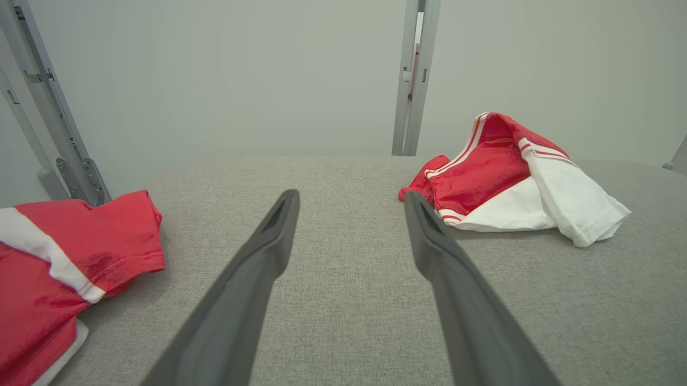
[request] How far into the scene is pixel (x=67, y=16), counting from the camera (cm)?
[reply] 62.1
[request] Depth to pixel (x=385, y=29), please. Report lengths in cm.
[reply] 67.1
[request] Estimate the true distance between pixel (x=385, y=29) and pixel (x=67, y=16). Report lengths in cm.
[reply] 81.5
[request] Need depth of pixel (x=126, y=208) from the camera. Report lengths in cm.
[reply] 26.7
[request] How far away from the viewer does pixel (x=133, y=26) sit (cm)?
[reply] 64.4
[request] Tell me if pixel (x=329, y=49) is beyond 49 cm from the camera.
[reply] Yep
